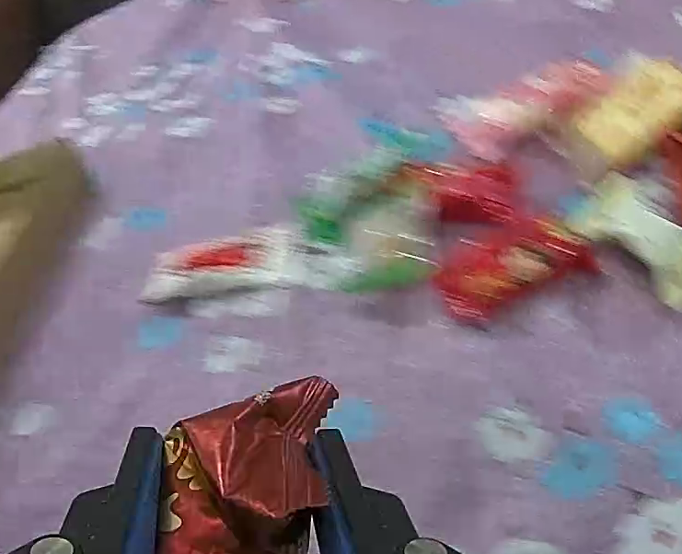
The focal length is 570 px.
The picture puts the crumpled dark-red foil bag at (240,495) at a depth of 3.7 inches.
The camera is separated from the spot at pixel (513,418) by 6.8 inches.
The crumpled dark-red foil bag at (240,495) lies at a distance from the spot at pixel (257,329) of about 5.5 inches.
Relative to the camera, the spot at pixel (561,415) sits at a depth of 6.6 inches.
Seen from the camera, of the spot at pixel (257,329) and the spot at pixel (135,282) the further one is the spot at pixel (135,282).
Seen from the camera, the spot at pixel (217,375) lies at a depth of 8.7 inches.
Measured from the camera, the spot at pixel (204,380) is 8.7 inches away.
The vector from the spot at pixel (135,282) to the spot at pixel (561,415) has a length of 8.3 inches.
